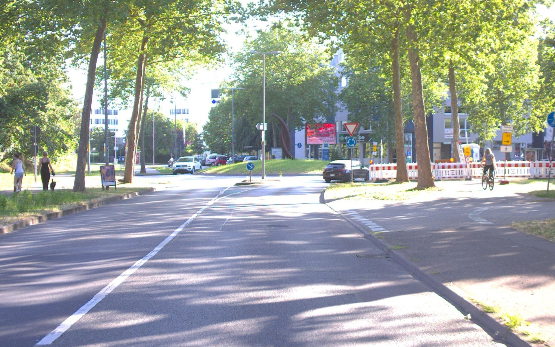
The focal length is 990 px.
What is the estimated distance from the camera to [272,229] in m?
20.9

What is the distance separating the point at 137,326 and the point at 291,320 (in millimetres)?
1401

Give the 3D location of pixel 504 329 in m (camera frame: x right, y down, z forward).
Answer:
(2.05, 1.42, 8.87)

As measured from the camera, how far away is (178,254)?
15.2 meters

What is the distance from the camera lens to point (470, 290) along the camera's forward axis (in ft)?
36.8

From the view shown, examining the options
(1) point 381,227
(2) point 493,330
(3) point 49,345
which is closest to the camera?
(3) point 49,345

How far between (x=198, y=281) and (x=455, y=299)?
3091 millimetres

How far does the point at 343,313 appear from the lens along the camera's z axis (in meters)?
9.56

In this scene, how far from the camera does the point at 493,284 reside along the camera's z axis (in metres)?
11.6

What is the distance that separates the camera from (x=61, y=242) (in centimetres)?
1766

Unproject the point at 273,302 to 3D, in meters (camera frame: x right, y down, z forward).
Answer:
(-0.02, 1.37, 10.32)

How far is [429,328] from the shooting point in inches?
352

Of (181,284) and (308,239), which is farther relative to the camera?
(308,239)

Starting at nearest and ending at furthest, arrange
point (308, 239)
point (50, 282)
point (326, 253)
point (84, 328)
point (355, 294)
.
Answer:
point (84, 328) → point (355, 294) → point (50, 282) → point (326, 253) → point (308, 239)

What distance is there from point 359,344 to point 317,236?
1107 cm

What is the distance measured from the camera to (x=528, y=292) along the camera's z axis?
1103 cm

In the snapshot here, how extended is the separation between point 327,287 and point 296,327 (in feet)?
9.74

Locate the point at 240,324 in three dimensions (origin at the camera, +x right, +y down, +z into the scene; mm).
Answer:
(-317, 1373, 8868)

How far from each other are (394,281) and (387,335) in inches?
161

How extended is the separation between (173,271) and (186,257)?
1.66 meters

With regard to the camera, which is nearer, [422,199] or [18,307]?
[18,307]

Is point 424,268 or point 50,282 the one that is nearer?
point 50,282

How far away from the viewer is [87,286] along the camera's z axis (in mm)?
11313
